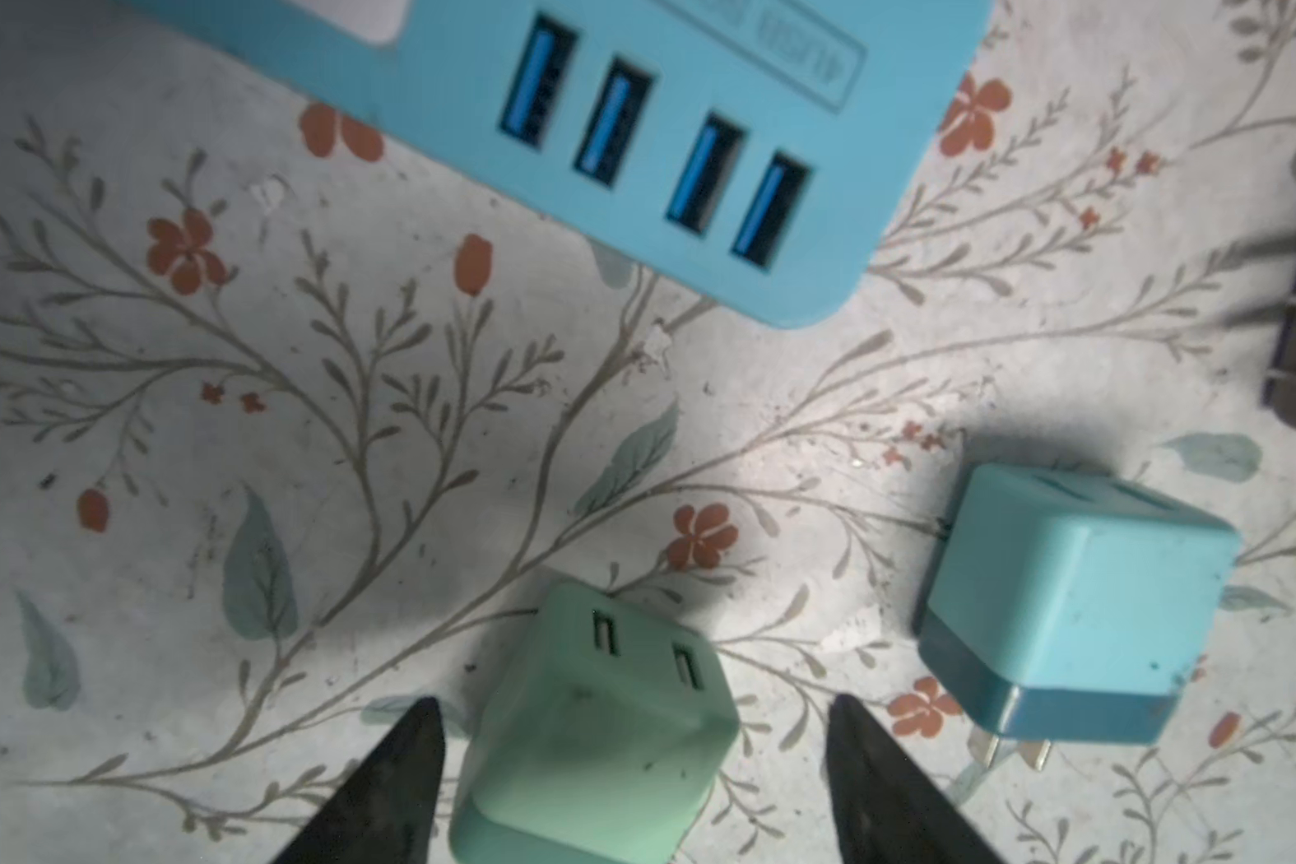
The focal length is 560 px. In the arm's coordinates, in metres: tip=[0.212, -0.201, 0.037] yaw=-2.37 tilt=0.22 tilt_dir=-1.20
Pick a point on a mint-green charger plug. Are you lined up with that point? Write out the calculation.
Mint-green charger plug: at (608, 722)
Spot straight below the gripper: (627, 715)
Error right in the picture ~ -0.004 m
Error up in the picture ~ -0.001 m
Picture right, in the arm's axes = (cos(yaw), sin(yaw)) = (cos(-2.37), sin(-2.37)) = (-0.717, -0.697)
Picture up, in the arm's axes = (-sin(yaw), cos(yaw)) = (0.697, -0.717)
Move = error right * picture right + error up * picture up = -0.004 * (-0.717, -0.697) + (-0.001) * (0.697, -0.717) = (0.002, 0.004) m
Target = tip + move = (0.212, -0.201) + (0.002, 0.004) = (0.214, -0.197) m
Distance to move = sqrt(0.002**2 + 0.004**2) = 0.004 m
Lined up (within 0.02 m)? 0.004 < 0.02, so yes
